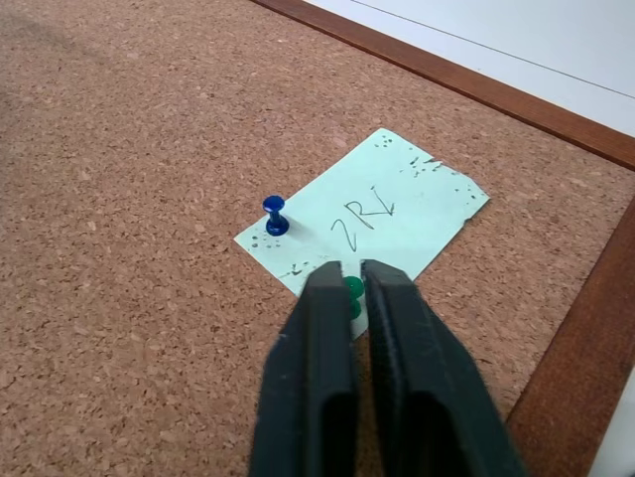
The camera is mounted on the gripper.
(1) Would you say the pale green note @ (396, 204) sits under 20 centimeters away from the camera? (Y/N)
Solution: Y
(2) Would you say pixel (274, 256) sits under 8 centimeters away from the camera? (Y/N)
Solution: N
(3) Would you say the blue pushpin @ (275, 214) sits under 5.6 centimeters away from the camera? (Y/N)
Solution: N
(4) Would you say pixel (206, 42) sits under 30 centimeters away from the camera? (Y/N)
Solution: Y
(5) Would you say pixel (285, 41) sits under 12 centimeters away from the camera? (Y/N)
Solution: N
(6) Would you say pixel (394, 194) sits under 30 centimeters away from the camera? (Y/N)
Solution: Y
